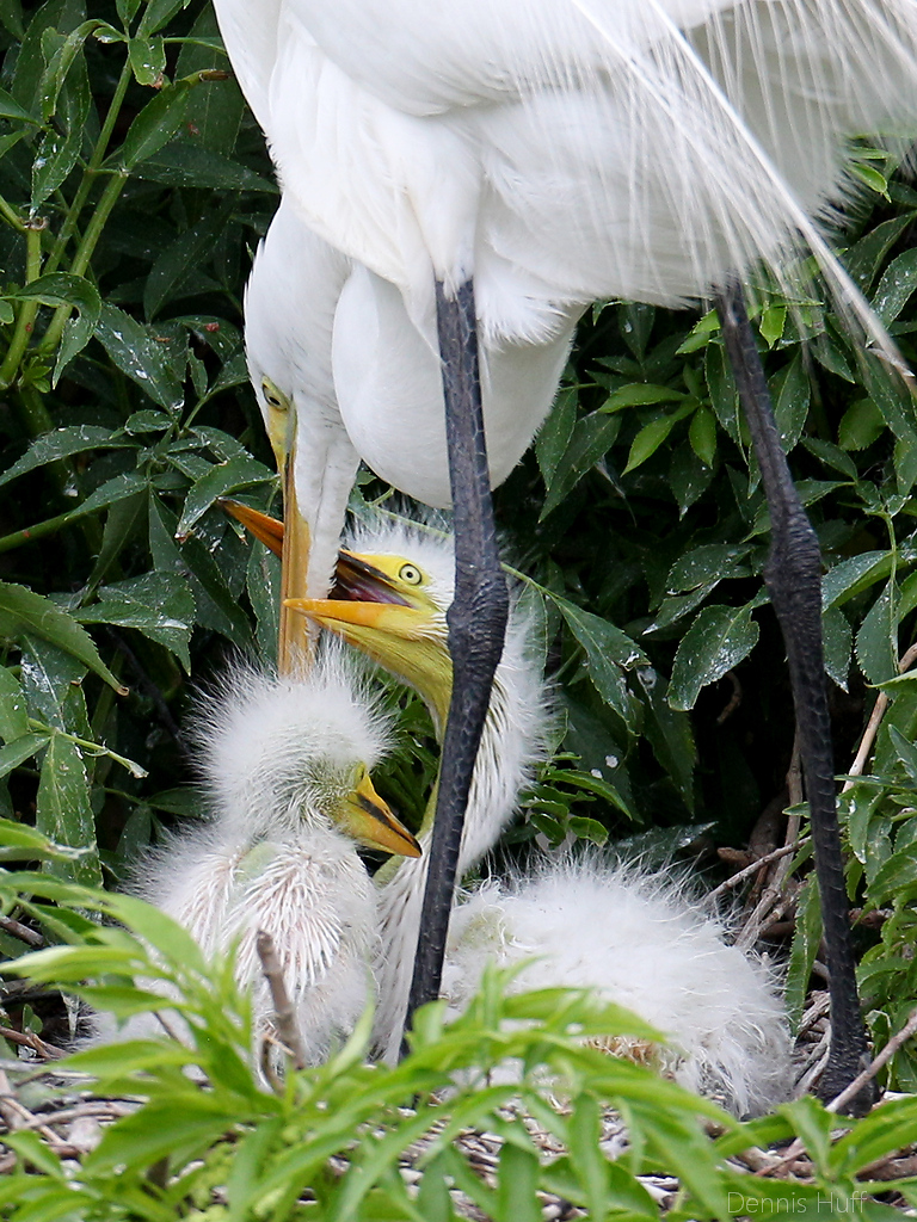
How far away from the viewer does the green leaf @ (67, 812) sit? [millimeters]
The green leaf @ (67, 812) sits about 911 millimeters away.

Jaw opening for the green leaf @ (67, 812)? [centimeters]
About 2.1 centimeters.

